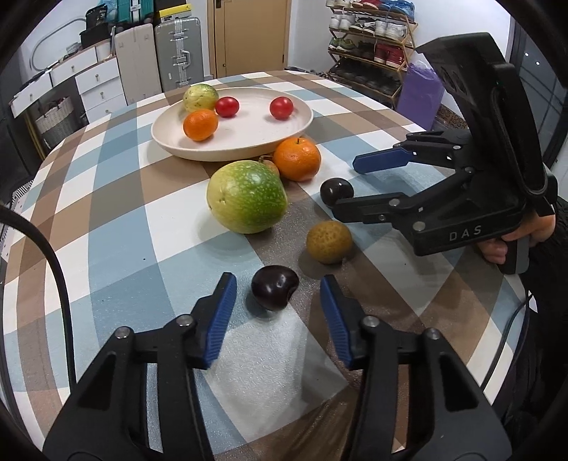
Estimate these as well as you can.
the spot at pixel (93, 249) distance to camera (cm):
13
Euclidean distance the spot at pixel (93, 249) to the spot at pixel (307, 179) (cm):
20
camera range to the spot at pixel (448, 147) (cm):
14
